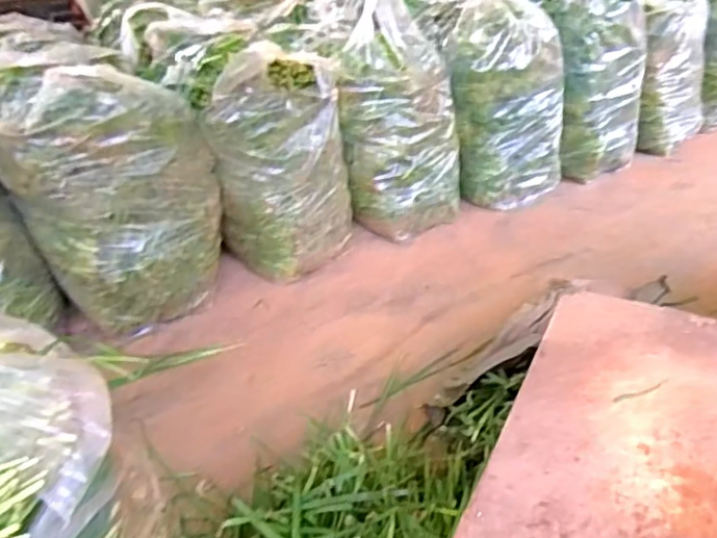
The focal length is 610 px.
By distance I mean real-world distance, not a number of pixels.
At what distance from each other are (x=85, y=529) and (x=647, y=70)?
184.7cm

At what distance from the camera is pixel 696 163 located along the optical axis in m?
1.81

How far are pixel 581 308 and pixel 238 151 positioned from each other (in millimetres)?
820

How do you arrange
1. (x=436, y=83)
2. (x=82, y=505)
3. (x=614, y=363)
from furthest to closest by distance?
(x=436, y=83) → (x=614, y=363) → (x=82, y=505)

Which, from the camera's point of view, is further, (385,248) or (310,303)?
(385,248)

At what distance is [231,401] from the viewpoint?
118.7cm

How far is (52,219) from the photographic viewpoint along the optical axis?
123.5 centimetres

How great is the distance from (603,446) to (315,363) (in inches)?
29.71

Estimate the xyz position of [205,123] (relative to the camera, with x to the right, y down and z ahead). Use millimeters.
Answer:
(-299, -295, 1308)

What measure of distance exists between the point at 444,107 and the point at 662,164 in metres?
0.81

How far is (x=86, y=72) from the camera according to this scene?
1.30m

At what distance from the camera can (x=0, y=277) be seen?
1.25 m

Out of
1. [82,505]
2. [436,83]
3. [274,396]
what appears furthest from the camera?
[436,83]

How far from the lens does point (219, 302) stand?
1.47m

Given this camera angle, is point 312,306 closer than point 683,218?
Yes

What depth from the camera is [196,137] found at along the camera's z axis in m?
1.34

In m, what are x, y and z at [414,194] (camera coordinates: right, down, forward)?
(0.146, -0.189, 1.538)

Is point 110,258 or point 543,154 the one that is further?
point 543,154

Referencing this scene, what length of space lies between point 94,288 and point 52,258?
0.09m

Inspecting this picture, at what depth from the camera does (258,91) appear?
4.197ft

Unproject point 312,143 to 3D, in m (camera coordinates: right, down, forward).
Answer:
(-0.092, -0.275, 1.372)

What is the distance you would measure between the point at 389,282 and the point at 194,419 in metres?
0.53

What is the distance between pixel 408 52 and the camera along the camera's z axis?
1.49m
